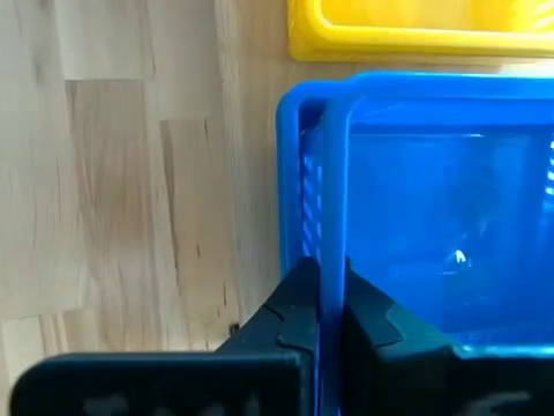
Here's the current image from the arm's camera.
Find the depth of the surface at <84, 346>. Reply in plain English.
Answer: The distance between the camera and the surface at <84, 346> comes out to 0.203 metres.
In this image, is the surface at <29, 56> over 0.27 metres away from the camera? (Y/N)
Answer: N
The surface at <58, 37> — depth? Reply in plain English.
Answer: The distance between the lens and the surface at <58, 37> is 0.187 metres.
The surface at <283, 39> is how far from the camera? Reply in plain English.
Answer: The estimated depth of the surface at <283, 39> from the camera is 0.172 metres.
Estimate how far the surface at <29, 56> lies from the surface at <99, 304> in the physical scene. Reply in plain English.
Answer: The distance separating the surface at <99, 304> and the surface at <29, 56> is roughly 0.131 metres.
